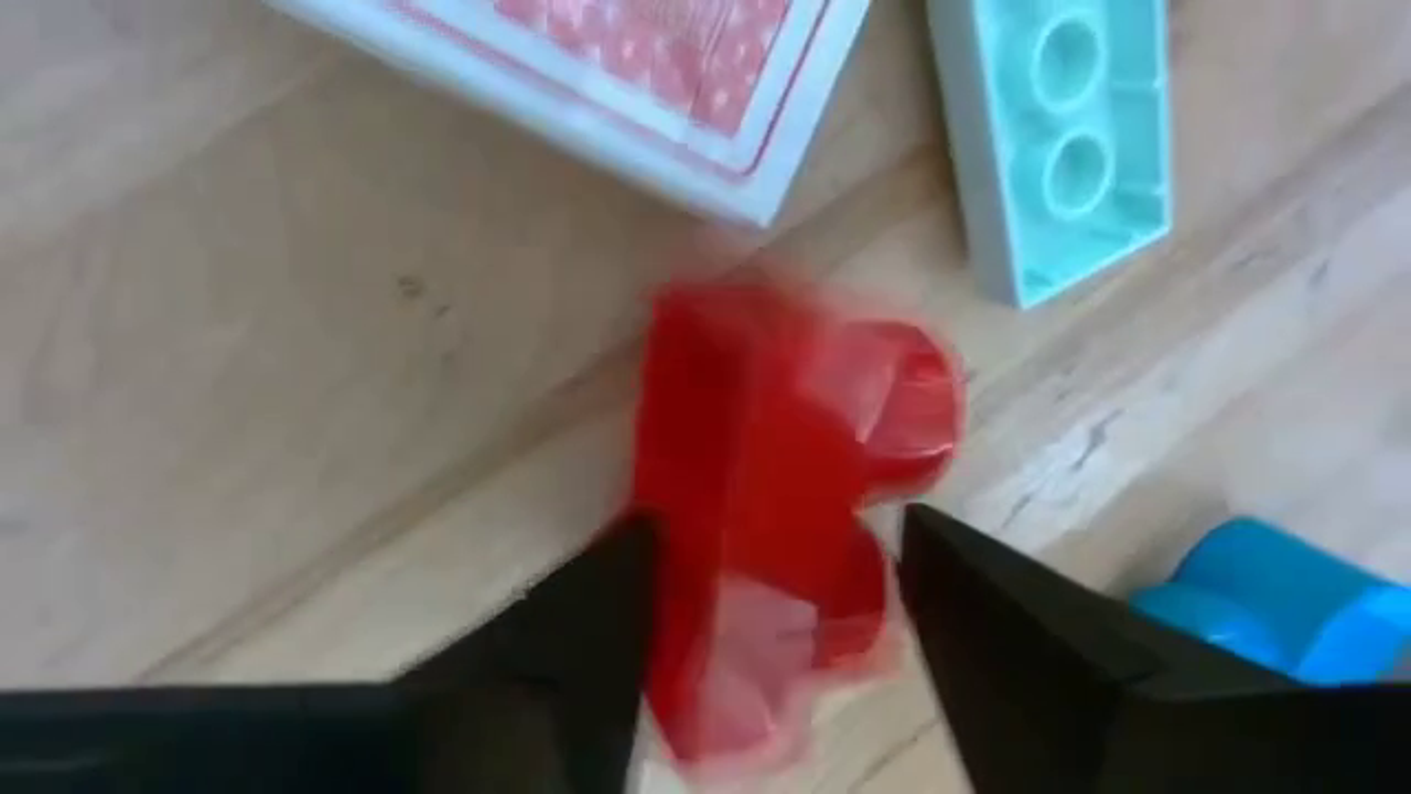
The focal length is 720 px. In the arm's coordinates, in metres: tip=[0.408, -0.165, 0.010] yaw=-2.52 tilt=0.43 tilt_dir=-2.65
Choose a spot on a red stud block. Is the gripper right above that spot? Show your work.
Red stud block: at (759, 462)
Where the gripper would land: (777, 528)
Gap right in the image ≈ -0.011 m
Gap up in the image ≈ 0.021 m
Image right, in the arm's axes = (cos(yaw), sin(yaw)) = (cos(-2.52), sin(-2.52)) = (-0.813, -0.582)
Image up, in the arm's axes = (-sin(yaw), cos(yaw)) = (0.582, -0.813)
Move = gap right · image right + gap up · image up = -0.011 · (-0.813, -0.582) + 0.021 · (0.582, -0.813) = (0.021, -0.011) m
New position = tip + move = (0.408, -0.165) + (0.021, -0.011) = (0.429, -0.176) m
Distance to move = √(0.021² + (-0.011)²) = 0.024 m
Lined up (within 0.02 m)? 0.024 ≥ 0.02, so no
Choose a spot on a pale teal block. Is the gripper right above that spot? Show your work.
Pale teal block: at (1059, 133)
Where the gripper would land: (777, 528)
Gap right in the image ≈ 0.044 m
Gap up in the image ≈ 0.057 m
Image right, in the arm's axes = (cos(yaw), sin(yaw)) = (cos(-2.52), sin(-2.52)) = (-0.813, -0.582)
Image up, in the arm's axes = (-sin(yaw), cos(yaw)) = (0.582, -0.813)
Move = gap right · image right + gap up · image up = 0.044 · (-0.813, -0.582) + 0.057 · (0.582, -0.813) = (-0.003, -0.072) m
New position = tip + move = (0.408, -0.165) + (-0.003, -0.072) = (0.405, -0.237) m
Distance to move = √((-0.003)² + (-0.072)²) = 0.072 m
Lined up (within 0.02 m)? 0.072 ≥ 0.02, so no
